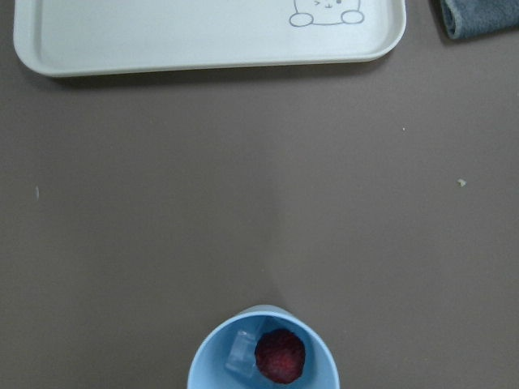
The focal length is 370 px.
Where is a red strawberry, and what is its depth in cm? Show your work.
Position in the image: (279, 355)
Endpoints: (255, 356), (305, 356)
Apparent span = 305 - 255 = 50 px
Real span ≈ 3.2 cm
Depth = focal length * real span / apparent span = 370 * 3.2 / 50 = 23.7 cm
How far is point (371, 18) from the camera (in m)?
0.299
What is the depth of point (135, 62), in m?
0.298
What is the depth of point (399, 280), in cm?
27.4
